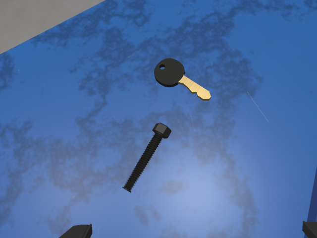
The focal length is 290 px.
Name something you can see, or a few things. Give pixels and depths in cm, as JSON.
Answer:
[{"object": "key", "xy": [177, 77], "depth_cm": 18.7}, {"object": "bolt", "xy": [148, 153], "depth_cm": 16.7}]

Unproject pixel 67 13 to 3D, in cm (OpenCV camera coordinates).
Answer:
(-34.2, -39.6, 107.7)

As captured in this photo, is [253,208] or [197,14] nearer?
[253,208]

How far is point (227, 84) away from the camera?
0.609ft

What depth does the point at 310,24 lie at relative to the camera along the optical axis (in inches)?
7.69

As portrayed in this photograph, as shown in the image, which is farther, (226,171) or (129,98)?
(129,98)

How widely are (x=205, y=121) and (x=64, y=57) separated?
11.0 cm

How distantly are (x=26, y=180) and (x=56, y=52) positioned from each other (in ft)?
0.303

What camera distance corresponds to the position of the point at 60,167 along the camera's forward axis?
17.6 cm

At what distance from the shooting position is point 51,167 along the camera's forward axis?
0.580 feet

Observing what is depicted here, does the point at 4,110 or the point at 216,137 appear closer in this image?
the point at 216,137

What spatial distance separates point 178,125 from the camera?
178 mm

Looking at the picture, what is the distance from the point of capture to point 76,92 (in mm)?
195

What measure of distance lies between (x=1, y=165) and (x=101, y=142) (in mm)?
65

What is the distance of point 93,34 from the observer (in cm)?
21.1

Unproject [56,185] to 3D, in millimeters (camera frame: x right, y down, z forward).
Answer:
(-61, 40, 172)

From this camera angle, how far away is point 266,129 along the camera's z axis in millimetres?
172

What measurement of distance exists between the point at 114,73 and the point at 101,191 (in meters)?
0.079
